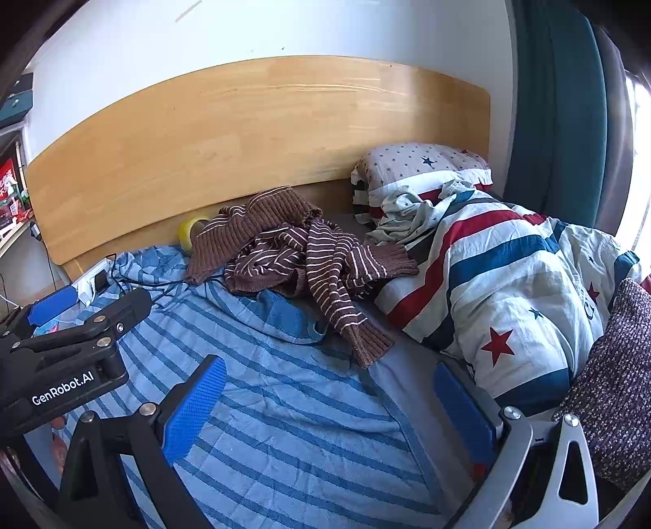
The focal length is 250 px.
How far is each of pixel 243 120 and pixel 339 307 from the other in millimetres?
438

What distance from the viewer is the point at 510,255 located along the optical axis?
29.7cm

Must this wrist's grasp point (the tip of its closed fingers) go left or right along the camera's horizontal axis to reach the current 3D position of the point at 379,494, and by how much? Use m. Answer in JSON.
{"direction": "right", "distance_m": 0.061}

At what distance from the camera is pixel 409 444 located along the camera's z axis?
0.262 metres

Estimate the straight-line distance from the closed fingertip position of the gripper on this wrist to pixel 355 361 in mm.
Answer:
251

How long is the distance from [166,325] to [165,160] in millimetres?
358

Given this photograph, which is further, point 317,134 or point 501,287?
point 317,134

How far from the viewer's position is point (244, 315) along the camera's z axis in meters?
0.428

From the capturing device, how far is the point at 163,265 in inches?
18.81

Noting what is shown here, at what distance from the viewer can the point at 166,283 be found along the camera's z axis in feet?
1.513

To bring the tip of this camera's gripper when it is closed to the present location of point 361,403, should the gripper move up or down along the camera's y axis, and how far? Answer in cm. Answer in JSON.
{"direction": "down", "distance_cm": 12.3}

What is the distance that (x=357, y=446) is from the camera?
269mm

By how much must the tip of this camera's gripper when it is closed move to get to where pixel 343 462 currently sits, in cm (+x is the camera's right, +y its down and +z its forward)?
(1.9, 17.9, 12.3)

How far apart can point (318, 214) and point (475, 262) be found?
0.316m

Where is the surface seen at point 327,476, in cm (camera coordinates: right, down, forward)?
(0.1, 22.8, 23.8)

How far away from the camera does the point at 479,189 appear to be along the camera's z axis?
1.596ft

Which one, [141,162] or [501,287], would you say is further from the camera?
[141,162]

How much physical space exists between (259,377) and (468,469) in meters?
0.322

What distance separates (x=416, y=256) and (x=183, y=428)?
413 millimetres

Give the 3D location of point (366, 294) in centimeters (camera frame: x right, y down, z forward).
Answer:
(7.2, 1.7, 45.1)

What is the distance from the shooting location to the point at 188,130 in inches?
15.98

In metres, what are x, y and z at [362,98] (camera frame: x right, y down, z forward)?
(0.084, -0.436, 0.465)

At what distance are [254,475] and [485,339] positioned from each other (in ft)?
1.115

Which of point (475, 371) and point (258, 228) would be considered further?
point (258, 228)

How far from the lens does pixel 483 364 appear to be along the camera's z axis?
0.269 metres
